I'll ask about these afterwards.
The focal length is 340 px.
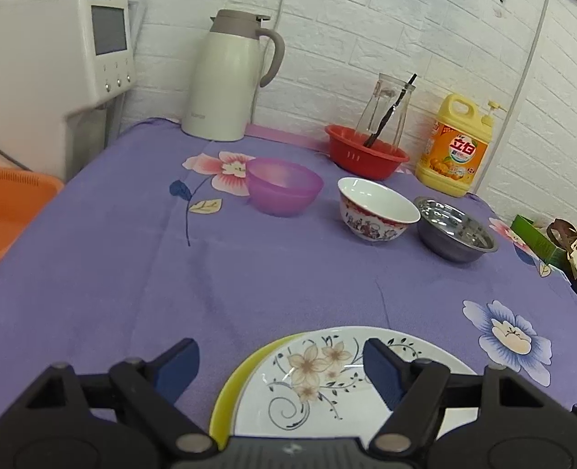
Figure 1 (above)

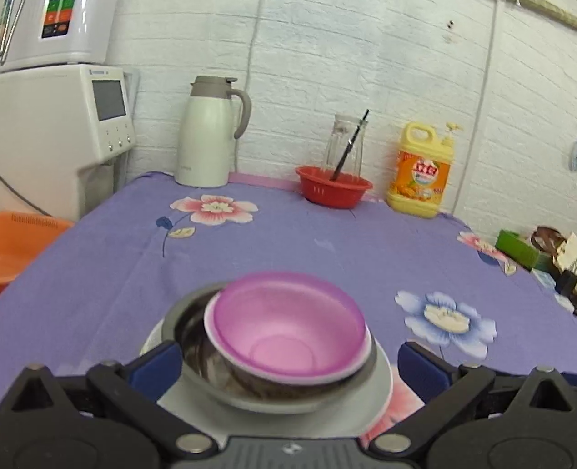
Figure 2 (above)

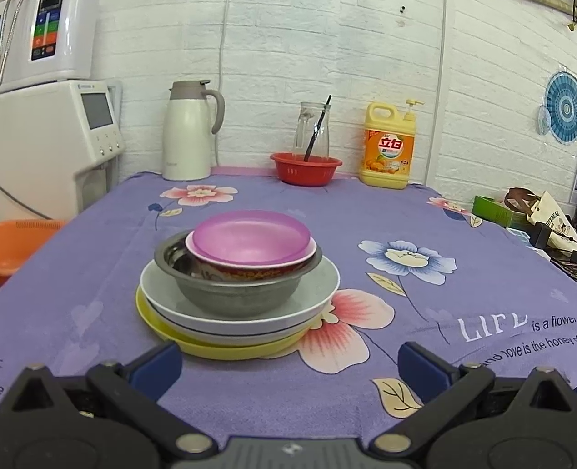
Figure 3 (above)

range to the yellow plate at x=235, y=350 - 9.2 in
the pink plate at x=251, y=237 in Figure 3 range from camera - 11.5 in
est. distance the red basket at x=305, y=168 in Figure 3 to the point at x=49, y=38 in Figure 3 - 28.5 in
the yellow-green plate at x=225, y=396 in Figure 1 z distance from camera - 7.1 in
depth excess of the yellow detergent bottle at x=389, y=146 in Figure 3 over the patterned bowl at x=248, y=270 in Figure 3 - 24.6 in
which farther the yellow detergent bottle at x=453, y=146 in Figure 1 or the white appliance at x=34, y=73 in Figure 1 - The yellow detergent bottle
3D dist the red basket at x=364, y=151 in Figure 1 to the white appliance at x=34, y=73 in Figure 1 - 23.8 in
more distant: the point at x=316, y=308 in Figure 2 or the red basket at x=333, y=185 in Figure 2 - The red basket at x=333, y=185 in Figure 2
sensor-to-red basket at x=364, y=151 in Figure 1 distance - 23.6 in
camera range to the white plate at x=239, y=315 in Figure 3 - 9.5 in
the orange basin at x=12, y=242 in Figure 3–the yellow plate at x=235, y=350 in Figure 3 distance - 31.2 in
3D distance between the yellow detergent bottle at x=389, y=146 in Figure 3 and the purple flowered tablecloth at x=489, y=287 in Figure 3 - 22.2 in
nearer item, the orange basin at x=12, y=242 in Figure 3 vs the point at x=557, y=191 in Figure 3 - The orange basin at x=12, y=242 in Figure 3
